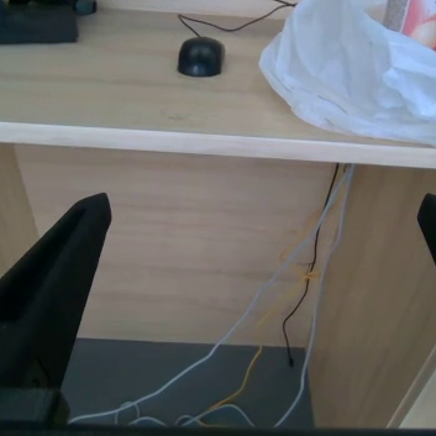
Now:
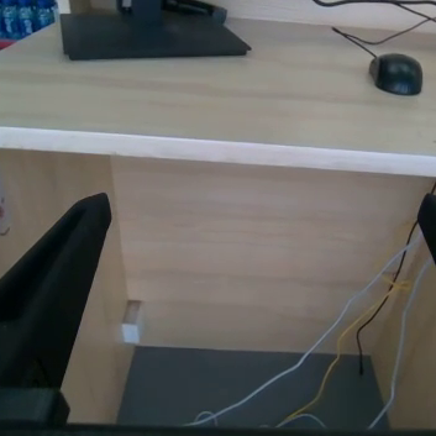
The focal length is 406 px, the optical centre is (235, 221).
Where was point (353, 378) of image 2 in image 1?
[279, 370]
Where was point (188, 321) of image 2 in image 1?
[116, 311]
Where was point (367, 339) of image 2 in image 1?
[296, 331]
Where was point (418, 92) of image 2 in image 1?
[216, 73]
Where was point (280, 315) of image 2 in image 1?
[205, 306]
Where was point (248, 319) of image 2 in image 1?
[174, 309]
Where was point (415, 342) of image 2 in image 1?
[326, 333]
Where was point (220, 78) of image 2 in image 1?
[24, 63]
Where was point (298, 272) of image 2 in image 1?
[213, 262]
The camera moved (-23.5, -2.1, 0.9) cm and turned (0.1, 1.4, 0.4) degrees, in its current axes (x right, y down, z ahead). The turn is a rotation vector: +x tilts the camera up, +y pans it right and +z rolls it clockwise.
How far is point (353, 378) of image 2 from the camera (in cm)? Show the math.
Same point in image 1: (279, 370)
Lens distortion: small
Corrected for the turn = (279, 370) rotated by (-0.1, -1.4, -0.4) degrees = (270, 370)
Parallax in x = 270 - 353 = -83 px
Pixels from centre = 270 - 235 = 35 px
Depth = (focal length × move right - pixels from centre × move ahead) / parallax = (406 × (-23.5) - 35 × 0.9) / (-83) = (-9541 - 31.5) / (-83) = -9572.5 / (-83) = 115.3 cm
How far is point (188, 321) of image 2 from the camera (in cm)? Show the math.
Same point in image 1: (116, 311)
Lens distortion: small
Corrected for the turn = (116, 311) rotated by (-0.1, -1.4, -0.4) degrees = (106, 313)
Parallax in x = 106 - 188 = -82 px
Pixels from centre = 106 - 235 = -129 px
Depth = (focal length × move right - pixels from centre × move ahead) / parallax = (406 × (-23.5) - (-129) × 0.9) / (-82) = (-9541 - (-116.1)) / (-82) = -9424.9 / (-82) = 114.9 cm
